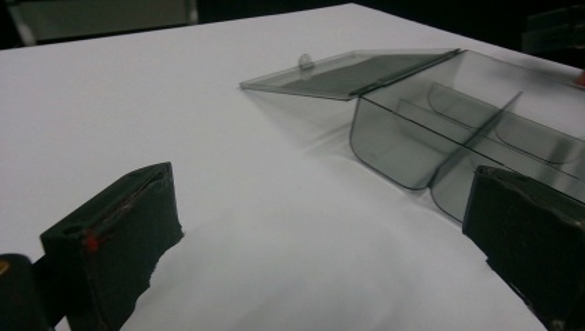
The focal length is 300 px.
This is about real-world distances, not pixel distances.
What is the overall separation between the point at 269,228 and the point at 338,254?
0.038 m

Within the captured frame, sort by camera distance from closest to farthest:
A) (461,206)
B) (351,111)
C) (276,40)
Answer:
(461,206) < (351,111) < (276,40)

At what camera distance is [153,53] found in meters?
0.330

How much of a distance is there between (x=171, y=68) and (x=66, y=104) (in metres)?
0.101

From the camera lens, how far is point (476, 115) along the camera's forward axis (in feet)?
0.900

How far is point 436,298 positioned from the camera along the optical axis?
13.6cm

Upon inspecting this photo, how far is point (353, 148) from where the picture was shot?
0.687 ft

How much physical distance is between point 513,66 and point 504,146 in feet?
0.286

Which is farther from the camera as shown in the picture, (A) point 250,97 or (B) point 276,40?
(B) point 276,40

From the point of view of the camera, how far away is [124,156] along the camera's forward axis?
0.633 feet

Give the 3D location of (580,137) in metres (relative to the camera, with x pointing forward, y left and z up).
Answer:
(0.248, -0.240, 0.024)

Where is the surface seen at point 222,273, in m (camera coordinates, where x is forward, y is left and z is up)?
(0.137, 0.032, -0.049)

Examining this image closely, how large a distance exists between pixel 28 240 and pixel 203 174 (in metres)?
0.089

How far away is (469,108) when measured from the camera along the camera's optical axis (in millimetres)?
285

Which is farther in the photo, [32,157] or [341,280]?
[32,157]

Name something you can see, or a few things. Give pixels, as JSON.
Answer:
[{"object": "box", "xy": [468, 138]}]

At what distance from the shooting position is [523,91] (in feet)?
0.873

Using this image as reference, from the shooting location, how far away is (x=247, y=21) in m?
0.456
